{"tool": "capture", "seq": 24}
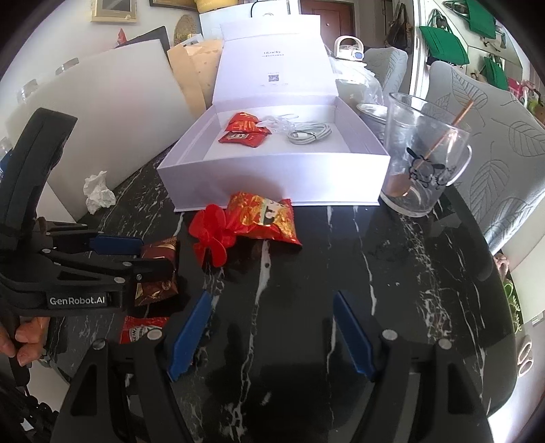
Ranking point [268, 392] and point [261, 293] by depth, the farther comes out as point [261, 293].
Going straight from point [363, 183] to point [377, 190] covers 2cm.
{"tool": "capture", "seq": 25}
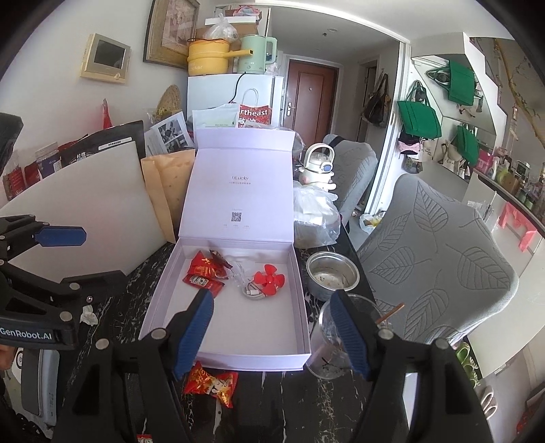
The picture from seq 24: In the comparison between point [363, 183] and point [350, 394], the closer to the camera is point [350, 394].
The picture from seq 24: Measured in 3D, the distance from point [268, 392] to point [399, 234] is 17cm.
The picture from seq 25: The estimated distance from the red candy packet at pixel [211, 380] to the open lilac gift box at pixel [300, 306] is 17cm.
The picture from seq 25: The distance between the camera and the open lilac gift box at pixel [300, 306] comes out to 30cm.
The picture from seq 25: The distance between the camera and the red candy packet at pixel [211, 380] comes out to 20cm.
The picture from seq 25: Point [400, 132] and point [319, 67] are 255cm apart.
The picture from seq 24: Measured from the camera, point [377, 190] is 19cm away.
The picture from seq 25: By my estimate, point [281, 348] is 28cm from the camera.
